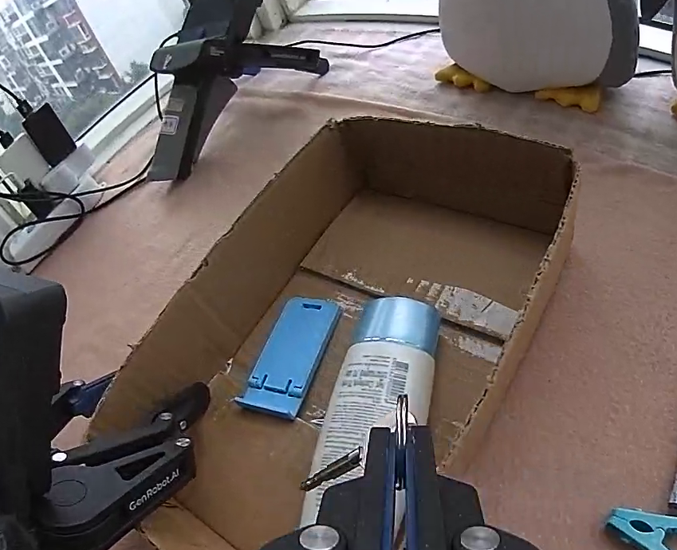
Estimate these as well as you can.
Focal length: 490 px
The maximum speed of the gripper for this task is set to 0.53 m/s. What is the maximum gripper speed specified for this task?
The maximum gripper speed is 0.53 m/s.
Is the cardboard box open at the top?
Yes, it is open.
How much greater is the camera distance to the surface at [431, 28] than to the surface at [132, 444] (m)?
It's 0.304 m deeper.
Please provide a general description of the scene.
An open cardboard box rests on a pinkish cloth-covered surface and contains a flat blue plastic item and a white bottle with a light blue cap. Black gripper jaws appear in the foreground, and another robotic device is visible at the left. Cables, a dark stand and the lower part of a plush figure with yellow feet are near the windows in the background.
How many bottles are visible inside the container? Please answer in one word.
One
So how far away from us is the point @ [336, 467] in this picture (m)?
The depth is 0.201 m.
